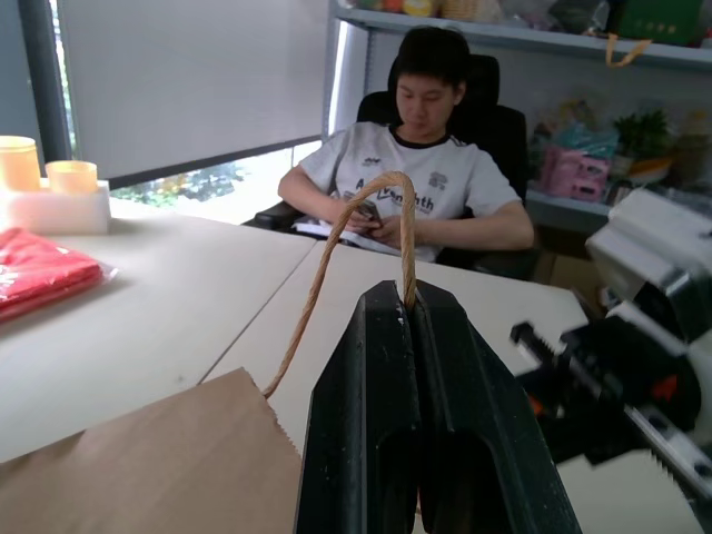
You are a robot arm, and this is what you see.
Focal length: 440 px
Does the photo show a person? yep
